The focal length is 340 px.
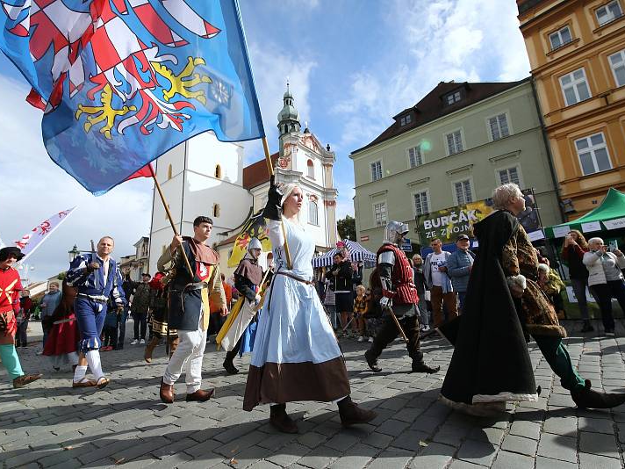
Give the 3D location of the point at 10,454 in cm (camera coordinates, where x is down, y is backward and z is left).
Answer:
(160, -234, 219)

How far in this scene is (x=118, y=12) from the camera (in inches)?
128

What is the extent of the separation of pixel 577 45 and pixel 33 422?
25.8 m

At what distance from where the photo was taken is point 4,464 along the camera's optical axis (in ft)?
7.17

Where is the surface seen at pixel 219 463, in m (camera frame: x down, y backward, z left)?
(1.43, -2.08, 0.58)

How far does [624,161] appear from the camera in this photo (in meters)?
16.6

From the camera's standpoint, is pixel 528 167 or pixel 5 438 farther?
pixel 528 167

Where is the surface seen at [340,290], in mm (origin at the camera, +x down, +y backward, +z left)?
(1441, -8729, -699)

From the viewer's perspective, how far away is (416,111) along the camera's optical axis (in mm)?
26571

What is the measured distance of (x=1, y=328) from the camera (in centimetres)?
434

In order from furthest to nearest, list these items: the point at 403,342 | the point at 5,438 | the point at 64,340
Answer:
the point at 403,342
the point at 64,340
the point at 5,438

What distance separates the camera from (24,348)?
1005cm

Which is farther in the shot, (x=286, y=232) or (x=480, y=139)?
(x=480, y=139)

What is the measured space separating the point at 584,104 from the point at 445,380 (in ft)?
70.8

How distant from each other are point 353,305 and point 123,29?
775cm

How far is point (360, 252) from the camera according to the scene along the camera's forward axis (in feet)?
51.7

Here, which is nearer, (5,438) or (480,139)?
(5,438)

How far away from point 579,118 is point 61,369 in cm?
2361

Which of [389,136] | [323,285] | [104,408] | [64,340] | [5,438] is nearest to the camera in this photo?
[5,438]

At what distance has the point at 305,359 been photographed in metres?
2.59

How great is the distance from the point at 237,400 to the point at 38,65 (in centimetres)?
402

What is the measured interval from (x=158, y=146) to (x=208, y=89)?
933mm

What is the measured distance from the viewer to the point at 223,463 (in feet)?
6.84
